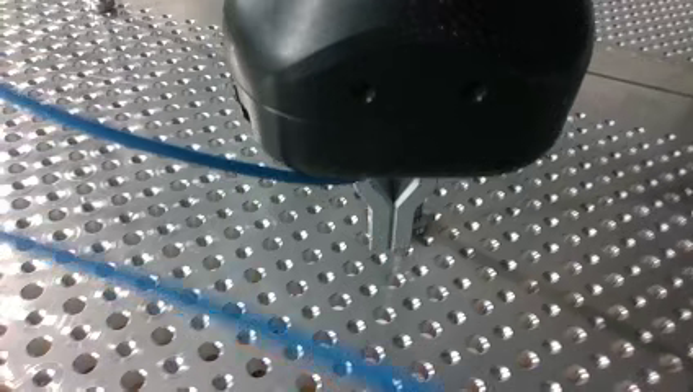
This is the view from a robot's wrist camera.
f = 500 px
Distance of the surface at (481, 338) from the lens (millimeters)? Its depth is about 207 mm.
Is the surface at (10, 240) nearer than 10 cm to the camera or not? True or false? false
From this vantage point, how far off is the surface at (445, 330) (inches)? Around 8 in.
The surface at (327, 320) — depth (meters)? That's 0.21 m.
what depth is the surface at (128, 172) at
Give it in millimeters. 261 mm or so.
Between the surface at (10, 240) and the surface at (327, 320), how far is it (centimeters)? Straight line: 15 cm.
